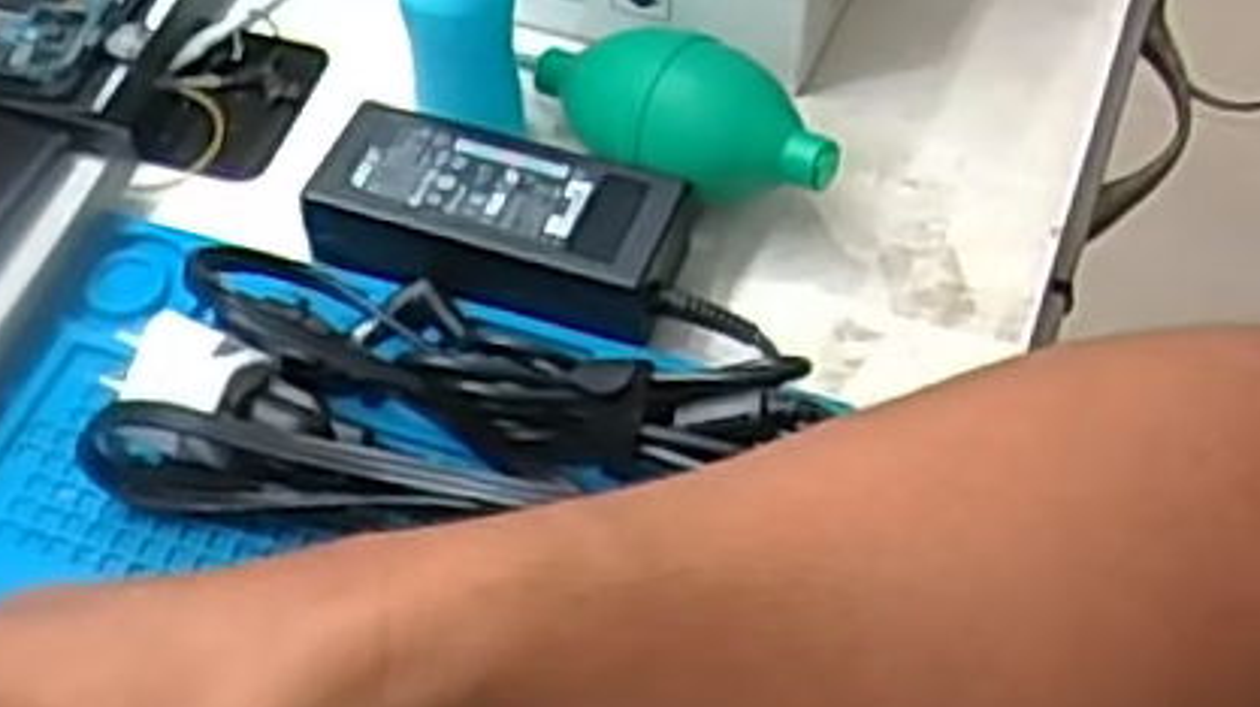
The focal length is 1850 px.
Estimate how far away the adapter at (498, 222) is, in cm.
55.0
